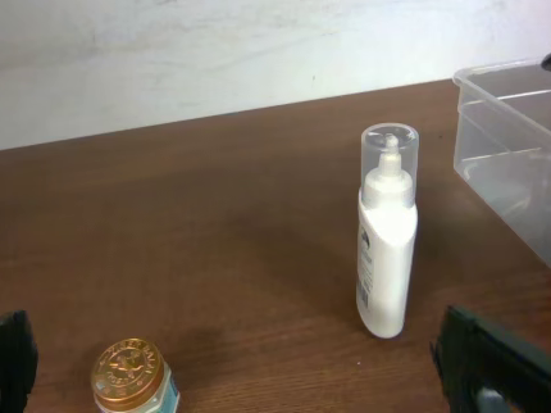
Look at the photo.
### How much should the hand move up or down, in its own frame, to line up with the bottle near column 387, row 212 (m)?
In the end effector's frame, the vertical correction needed to align with the bottle near column 387, row 212 is 0.041 m down.

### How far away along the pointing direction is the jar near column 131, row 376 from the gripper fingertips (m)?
0.081 m along the approach axis.

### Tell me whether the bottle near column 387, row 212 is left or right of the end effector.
It's right for the bottle near column 387, row 212.

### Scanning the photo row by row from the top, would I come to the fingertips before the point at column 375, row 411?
Yes.

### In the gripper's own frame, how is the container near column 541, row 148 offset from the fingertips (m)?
It's 0.213 m to the right, 0.033 m down and 0.201 m forward in the gripper's frame.

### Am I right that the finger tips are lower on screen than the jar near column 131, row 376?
No.

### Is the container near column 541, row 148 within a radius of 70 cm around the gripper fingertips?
Yes

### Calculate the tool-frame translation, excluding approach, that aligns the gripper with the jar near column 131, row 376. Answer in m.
The in-plane displacement from the gripper axis to the jar near column 131, row 376 amounts to 0.057 m to the left and 0.117 m down.

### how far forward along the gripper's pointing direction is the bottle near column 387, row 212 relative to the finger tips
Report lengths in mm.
Approximately 125 mm.

